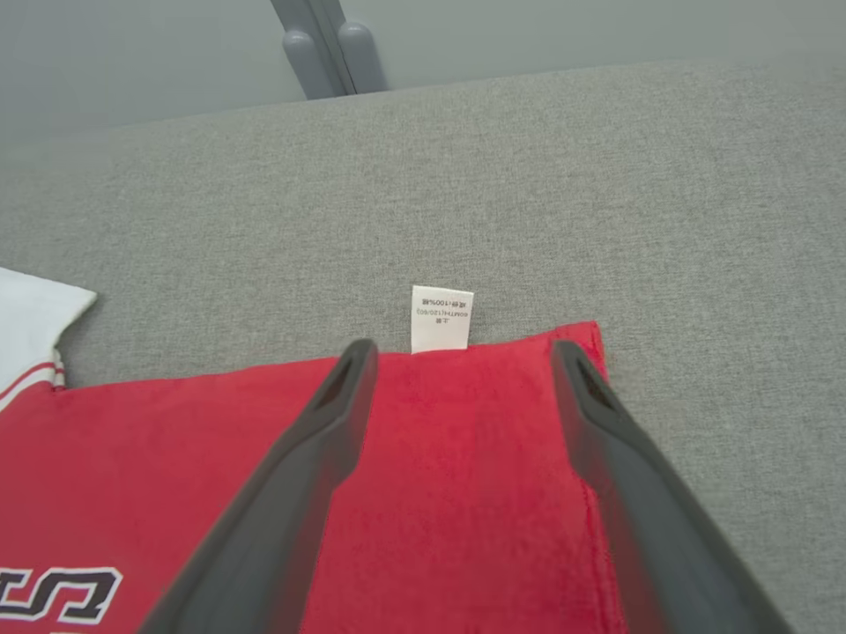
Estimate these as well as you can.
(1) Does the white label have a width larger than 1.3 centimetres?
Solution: yes
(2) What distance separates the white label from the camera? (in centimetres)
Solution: around 19.4 centimetres
